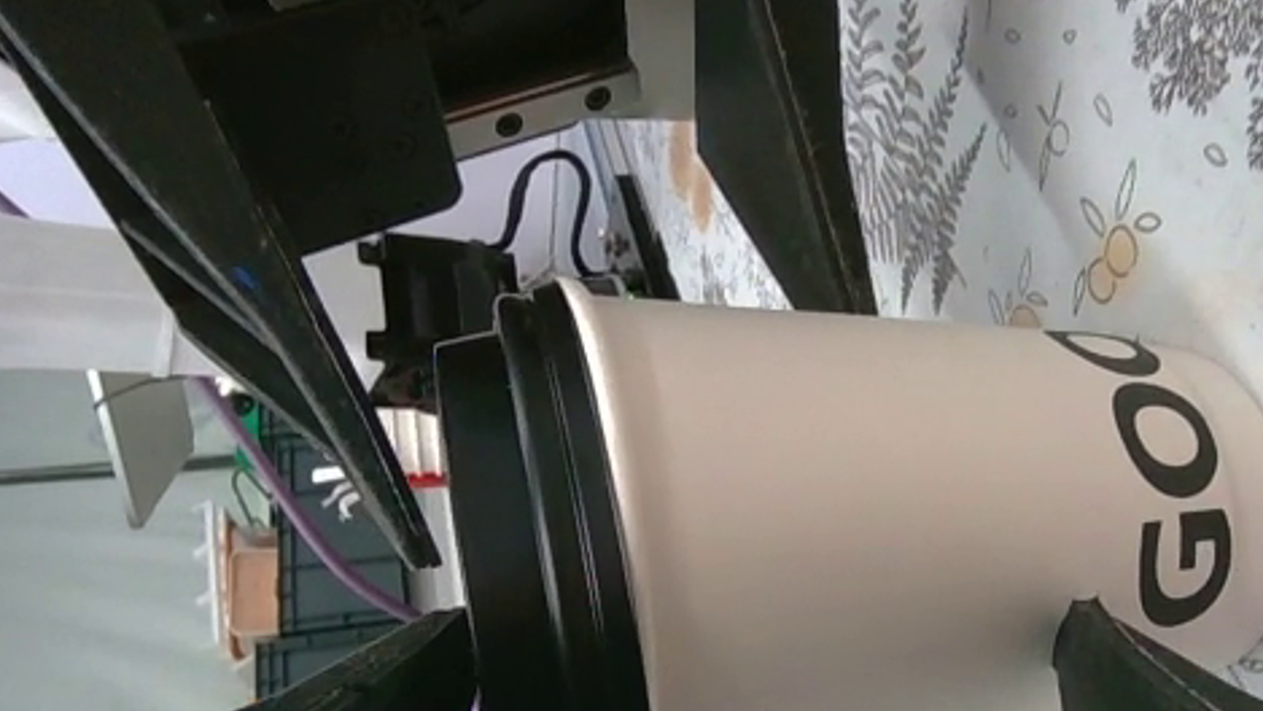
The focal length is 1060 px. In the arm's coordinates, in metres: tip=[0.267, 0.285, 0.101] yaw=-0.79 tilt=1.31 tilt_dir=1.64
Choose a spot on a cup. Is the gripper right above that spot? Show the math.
Cup: pixel (779, 550)
Where the gripper would land: (1253, 576)
Error right in the picture ≈ 0.018 m (as if seen from straight overhead; perspective puts the point's pixel left of the landing spot)
Error up in the picture ≈ 0.016 m
Picture right, in the arm's axes = (cos(yaw), sin(yaw)) = (cos(-0.79), sin(-0.79)) = (0.704, -0.710)
Picture up, in the arm's axes = (-sin(yaw), cos(yaw)) = (0.710, 0.704)
Move = error right · picture right + error up · picture up = 0.018 · (0.704, -0.710) + 0.016 · (0.710, 0.704) = (0.024, -0.002) m
Goal = tip + move = (0.267, 0.285) + (0.024, -0.002) = (0.291, 0.283) m
Distance to move = √(0.024² + (-0.002)²) = 0.024 m
Lined up (within 0.02 m)? 0.024 ≥ 0.02, so no
